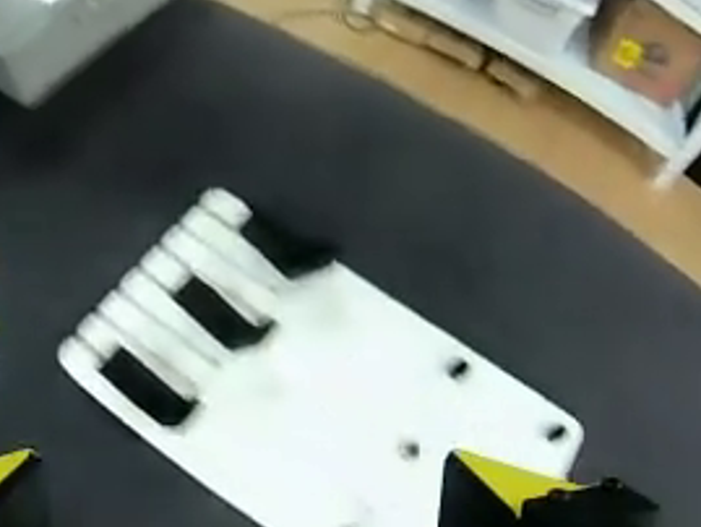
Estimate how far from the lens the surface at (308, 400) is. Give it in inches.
12.2in
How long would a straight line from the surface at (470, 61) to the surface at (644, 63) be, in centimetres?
56.6cm
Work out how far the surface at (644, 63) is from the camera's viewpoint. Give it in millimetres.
1427mm
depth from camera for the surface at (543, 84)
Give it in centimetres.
169.5cm
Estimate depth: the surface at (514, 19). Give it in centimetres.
146.8cm
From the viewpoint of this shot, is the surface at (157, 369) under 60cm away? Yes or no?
yes
